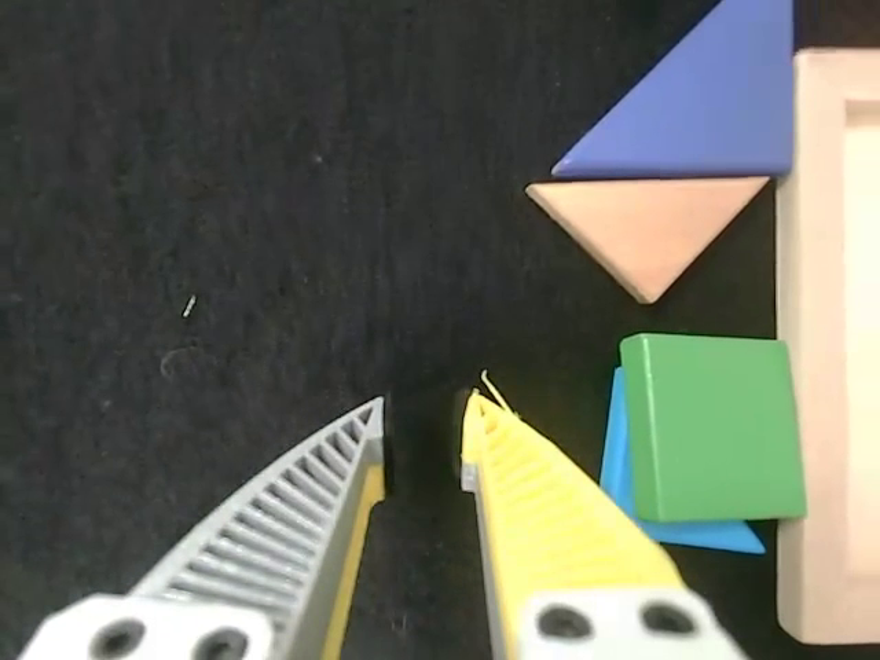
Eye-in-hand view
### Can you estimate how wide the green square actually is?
3.4 cm.

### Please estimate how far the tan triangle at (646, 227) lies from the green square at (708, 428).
4.1 cm.

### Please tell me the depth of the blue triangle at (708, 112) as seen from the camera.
12.7 cm.

